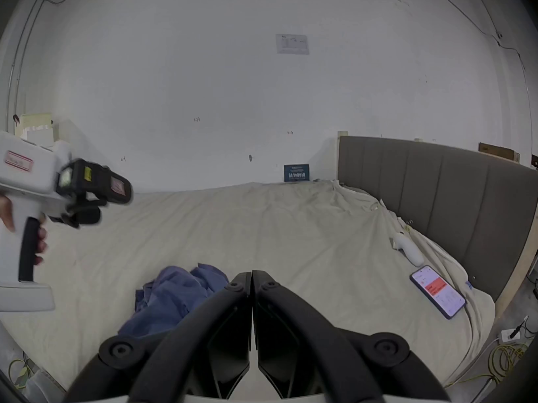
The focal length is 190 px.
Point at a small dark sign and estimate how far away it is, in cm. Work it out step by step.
Location: (293, 173)
Opposite edges: (284, 173), (309, 172)
Size in the image = sqrt((309 - 284)^2 + (173 - 172)^2) = 25 px
Physical size: about 17.4 cm
Depth = focal length * physical size / size in the image = 190 * 17.4 / 25 = 132.2 cm
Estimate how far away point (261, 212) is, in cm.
76.6
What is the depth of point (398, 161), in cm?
55.0
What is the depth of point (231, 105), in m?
1.11
